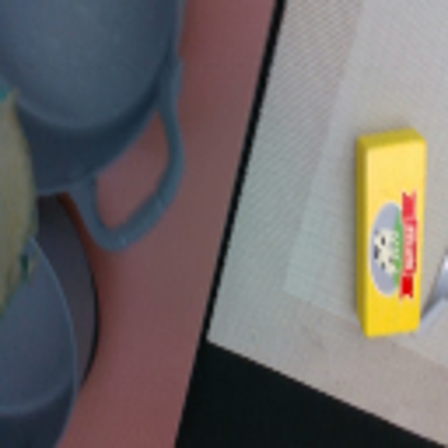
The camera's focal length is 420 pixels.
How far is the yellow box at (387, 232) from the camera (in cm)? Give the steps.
Real span ~ 4.2 cm
Opposite edges: (358, 232), (421, 232)
Span in the image = 421 - 358 = 63 px
Distance from the camera = focal length * real span / span in the image = 420 * 4.2 / 63 = 28.0 cm
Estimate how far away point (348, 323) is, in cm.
31.2
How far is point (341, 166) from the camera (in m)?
0.290
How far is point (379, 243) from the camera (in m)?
0.284
